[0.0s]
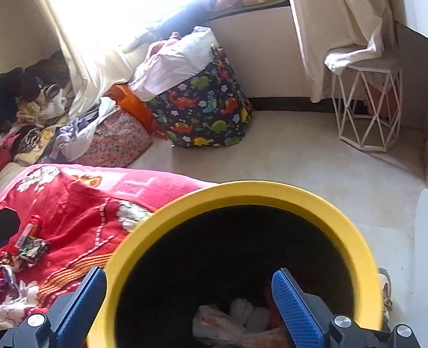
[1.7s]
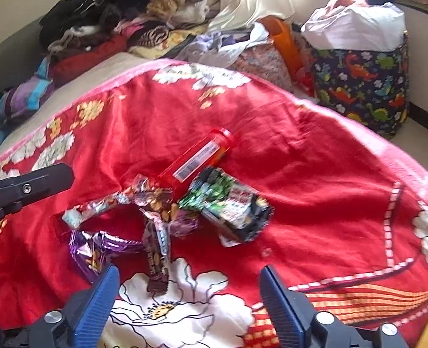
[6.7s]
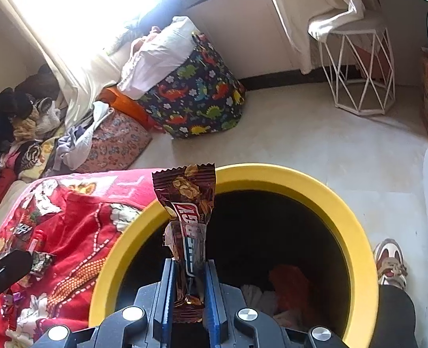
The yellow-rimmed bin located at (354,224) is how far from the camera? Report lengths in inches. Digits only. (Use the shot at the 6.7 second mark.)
6.3
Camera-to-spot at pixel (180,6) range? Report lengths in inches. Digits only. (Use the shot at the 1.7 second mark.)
51.5
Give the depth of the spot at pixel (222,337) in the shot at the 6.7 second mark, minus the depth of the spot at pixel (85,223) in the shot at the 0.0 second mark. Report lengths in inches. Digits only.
-10.6
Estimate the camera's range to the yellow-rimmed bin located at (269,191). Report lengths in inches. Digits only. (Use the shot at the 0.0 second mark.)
10.2
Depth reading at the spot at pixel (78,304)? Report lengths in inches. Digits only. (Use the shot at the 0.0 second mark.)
2.9
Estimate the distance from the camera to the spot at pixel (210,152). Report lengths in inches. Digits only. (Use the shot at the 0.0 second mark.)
52.6
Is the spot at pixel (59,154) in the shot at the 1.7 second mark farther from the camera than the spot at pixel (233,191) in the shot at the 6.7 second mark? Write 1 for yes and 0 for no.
1
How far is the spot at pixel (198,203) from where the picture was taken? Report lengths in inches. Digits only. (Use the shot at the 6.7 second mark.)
4.7
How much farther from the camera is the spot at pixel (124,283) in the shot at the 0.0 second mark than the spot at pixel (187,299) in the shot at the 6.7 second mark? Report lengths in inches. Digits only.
5.1
